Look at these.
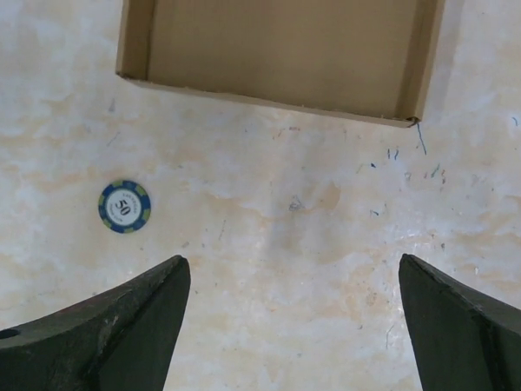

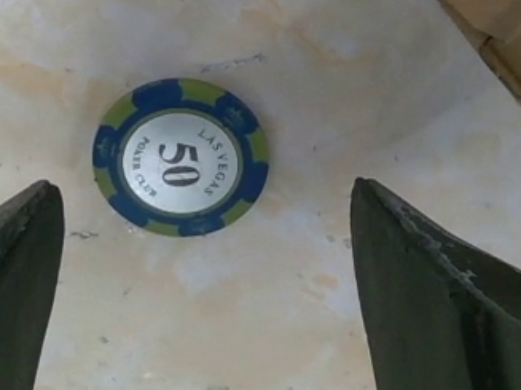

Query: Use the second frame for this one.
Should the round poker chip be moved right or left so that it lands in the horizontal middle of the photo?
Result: Right.
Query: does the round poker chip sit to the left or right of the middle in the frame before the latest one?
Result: Left.
